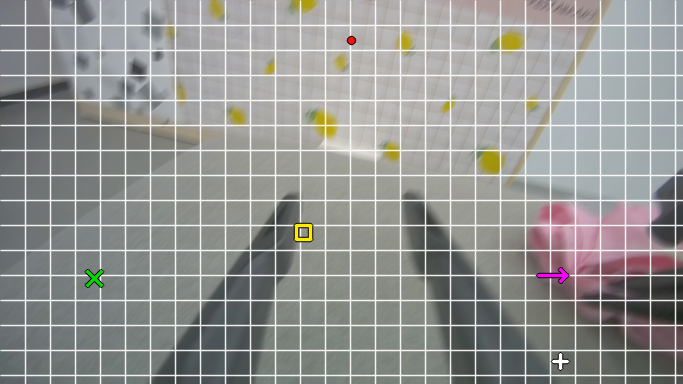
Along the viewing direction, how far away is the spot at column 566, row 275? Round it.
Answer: around 24 centimetres
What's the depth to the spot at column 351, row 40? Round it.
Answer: around 78 centimetres
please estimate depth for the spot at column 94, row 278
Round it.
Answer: around 21 centimetres
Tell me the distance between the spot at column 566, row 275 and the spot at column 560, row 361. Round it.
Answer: around 8 centimetres
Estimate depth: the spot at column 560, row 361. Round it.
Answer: around 19 centimetres
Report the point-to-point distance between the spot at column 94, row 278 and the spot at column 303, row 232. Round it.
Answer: around 18 centimetres
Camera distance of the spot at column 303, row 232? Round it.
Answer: around 27 centimetres
